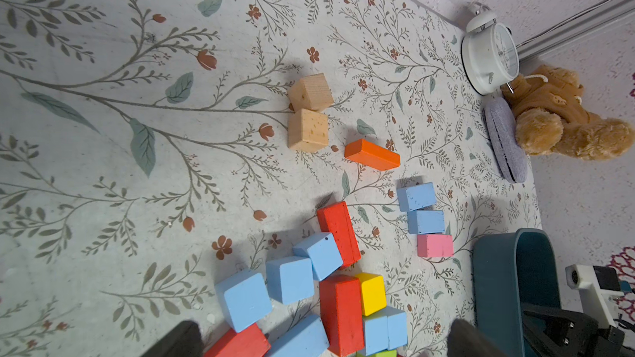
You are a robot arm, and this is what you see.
> How much further along its pointing direction must the tool tip go to reach the level of the orange block at pixel (365, 153)?
~20.9 centimeters
> How much further along its pointing direction must the tool tip go to reach the level of the pink brick at pixel (435, 243)?
~21.9 centimeters
> How much further along its pointing direction must the tool tip go to reach the level of the blue cube at pixel (241, 290)?
~7.6 centimeters
> Where does the pink brick at pixel (435, 243) sit, left or right, with respect to the gripper?
Right
> In this wrist-cam shot, is the blue cube at pixel (241, 290) on the left or the right side of the fingers?
Left
